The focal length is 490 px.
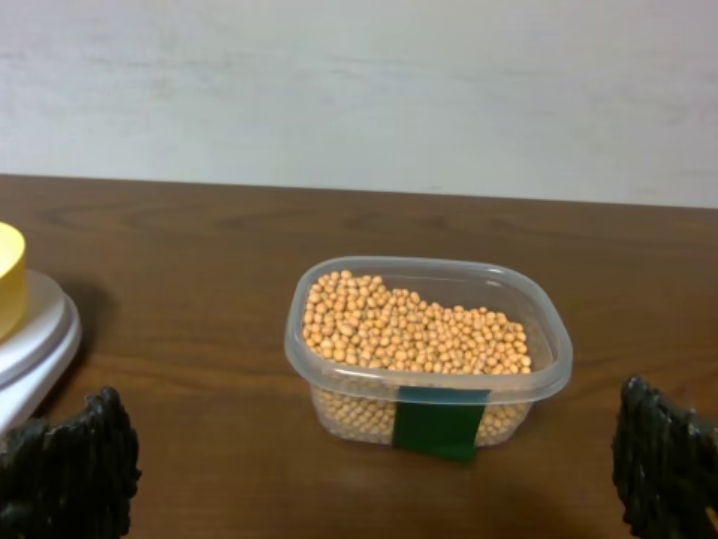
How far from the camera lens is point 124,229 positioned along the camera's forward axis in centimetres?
50.4

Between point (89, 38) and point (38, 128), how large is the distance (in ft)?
0.418

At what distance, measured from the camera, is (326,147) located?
1.964ft

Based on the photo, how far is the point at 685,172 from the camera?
0.643 m

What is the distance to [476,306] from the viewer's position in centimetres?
33.7

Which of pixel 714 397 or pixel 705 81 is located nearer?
pixel 714 397

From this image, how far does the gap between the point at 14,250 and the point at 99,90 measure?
12.48 inches

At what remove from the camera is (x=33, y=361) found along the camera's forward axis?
0.295 m

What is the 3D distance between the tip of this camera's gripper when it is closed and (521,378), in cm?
17.2

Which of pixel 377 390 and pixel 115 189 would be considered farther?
pixel 115 189

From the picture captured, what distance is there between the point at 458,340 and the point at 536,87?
407mm

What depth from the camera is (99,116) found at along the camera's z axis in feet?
1.847

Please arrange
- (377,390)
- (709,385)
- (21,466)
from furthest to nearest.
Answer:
(709,385) > (377,390) > (21,466)

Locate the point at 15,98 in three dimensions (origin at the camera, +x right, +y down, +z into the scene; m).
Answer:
(-0.388, -0.194, 0.548)

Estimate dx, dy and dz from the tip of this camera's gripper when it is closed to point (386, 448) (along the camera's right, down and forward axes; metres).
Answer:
(0.016, 0.073, 0.195)

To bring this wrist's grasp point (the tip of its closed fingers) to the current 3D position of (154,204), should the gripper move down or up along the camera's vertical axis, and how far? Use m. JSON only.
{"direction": "up", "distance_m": 0.109}

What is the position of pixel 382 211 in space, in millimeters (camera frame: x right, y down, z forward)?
(28, -68, 579)

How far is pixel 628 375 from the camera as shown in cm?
36.1

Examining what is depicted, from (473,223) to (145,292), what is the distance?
36.1 centimetres

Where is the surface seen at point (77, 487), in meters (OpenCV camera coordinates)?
(-0.045, 0.035, 0.077)

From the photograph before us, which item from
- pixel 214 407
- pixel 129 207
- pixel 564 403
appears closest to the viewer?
pixel 214 407

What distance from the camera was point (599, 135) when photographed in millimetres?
609

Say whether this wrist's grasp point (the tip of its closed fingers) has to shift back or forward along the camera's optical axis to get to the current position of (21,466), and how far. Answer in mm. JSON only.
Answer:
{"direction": "back", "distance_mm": 26}

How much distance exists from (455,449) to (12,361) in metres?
0.264

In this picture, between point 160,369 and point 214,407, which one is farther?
point 160,369

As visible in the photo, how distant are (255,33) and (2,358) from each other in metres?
0.406

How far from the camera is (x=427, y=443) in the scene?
284 mm
